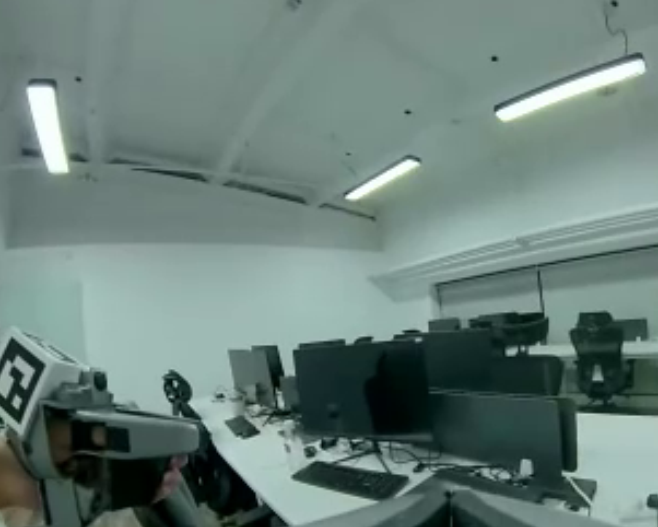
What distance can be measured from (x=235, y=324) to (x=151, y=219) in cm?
173.8

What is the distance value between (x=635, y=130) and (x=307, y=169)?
4.217 metres

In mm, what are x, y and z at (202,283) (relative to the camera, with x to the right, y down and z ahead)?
(-1677, 222, 4529)

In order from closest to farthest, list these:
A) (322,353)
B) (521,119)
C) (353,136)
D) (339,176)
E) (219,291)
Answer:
1. (322,353)
2. (521,119)
3. (353,136)
4. (219,291)
5. (339,176)

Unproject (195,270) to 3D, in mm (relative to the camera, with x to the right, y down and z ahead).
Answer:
(-1761, 51, 4538)

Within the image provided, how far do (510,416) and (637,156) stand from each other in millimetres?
3568

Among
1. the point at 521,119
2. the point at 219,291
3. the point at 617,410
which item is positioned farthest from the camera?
the point at 219,291

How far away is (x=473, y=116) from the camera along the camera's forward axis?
11.167ft

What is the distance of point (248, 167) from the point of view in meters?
4.877

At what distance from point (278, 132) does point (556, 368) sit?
12.639 feet

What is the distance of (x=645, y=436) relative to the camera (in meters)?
0.686

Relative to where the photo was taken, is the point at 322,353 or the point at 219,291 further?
the point at 219,291

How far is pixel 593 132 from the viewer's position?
9.612ft

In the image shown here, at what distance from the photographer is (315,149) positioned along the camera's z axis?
4453 mm

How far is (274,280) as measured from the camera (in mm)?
5034

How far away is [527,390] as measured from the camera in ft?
4.870

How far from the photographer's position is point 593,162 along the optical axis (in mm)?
2937

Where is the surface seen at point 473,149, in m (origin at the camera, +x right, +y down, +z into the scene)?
(1.774, -1.558, 4.015)

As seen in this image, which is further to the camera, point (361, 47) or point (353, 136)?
point (353, 136)

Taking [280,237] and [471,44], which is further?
[280,237]

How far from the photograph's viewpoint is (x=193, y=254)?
15.039 feet

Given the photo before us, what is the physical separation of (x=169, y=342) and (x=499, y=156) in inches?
190.74

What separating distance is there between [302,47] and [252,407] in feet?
9.112
